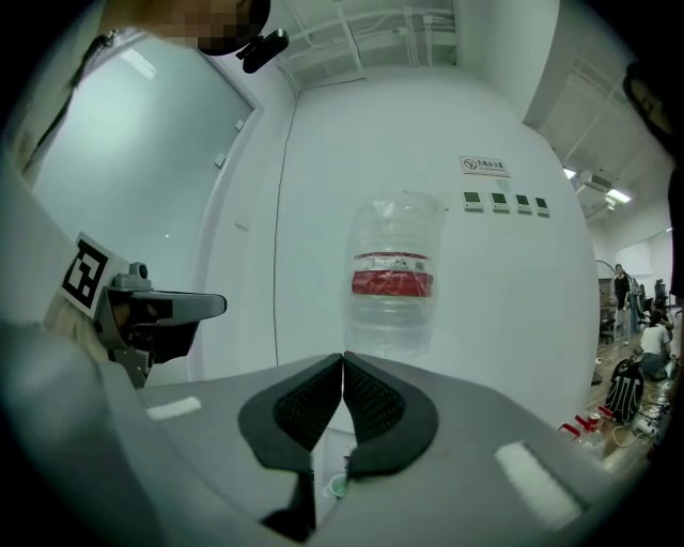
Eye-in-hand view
Question: Estimate how far from the lens the point at (283, 359) is.
1: 27in
2: 16in
Answer: 1

Question: Guess how far the point at (410, 352) is from the lens.
1: 26in
2: 14in
Answer: 2

Question: What depth would a depth sensor at the camera report for the point at (253, 259)?
1: 4in
2: 33in
3: 9in
4: 17in
Answer: 2

Question: Compute the depth of the point at (393, 277) in camera coordinates.
1: 21in
2: 10in
3: 14in
Answer: 3

Question: Camera-to-point at (481, 172) range?
1: 84in
2: 22in
3: 165in
4: 42in
Answer: 2

Question: Is it more than 10in from the camera to the point at (328, 275)?
1: Yes
2: No
Answer: 1

